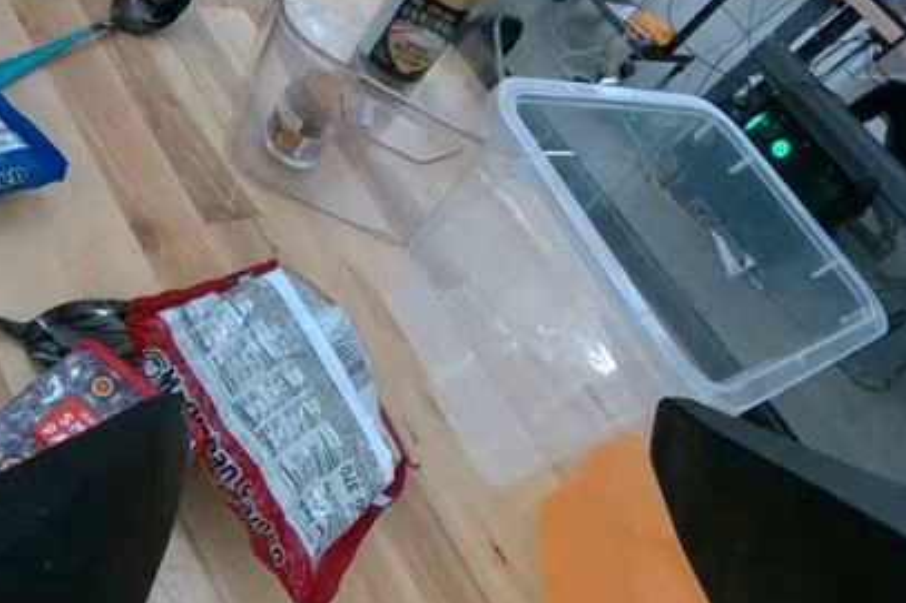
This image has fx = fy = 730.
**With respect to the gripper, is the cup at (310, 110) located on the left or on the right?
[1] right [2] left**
2

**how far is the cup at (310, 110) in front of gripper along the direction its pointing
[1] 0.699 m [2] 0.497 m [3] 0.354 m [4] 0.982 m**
3

